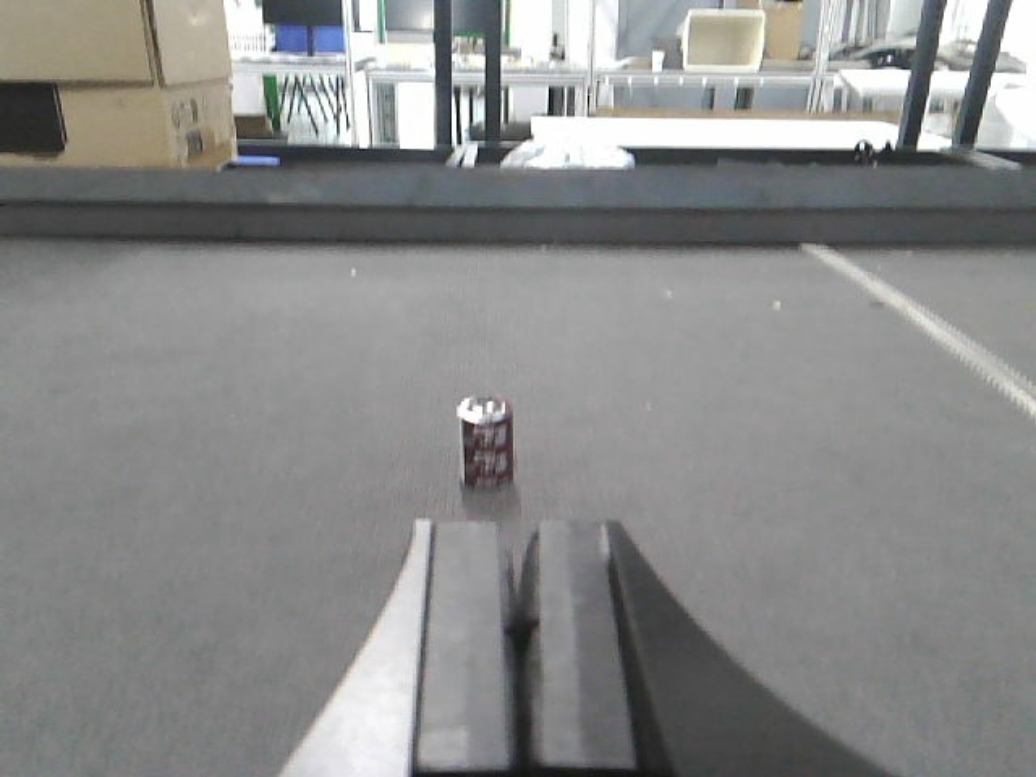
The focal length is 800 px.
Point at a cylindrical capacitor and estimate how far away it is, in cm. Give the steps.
Pixel: (488, 428)
Endpoints: (483, 397), (490, 487)
Span in the image = √((490 - 483)² + (487 - 397)²) = 90 px
Real span ≈ 5.0 cm
Depth = focal length · real span / span in the image = 800 · 5.0 / 90 = 44.4 cm
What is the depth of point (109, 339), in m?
0.634
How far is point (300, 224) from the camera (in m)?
0.909
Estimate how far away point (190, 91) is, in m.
0.982
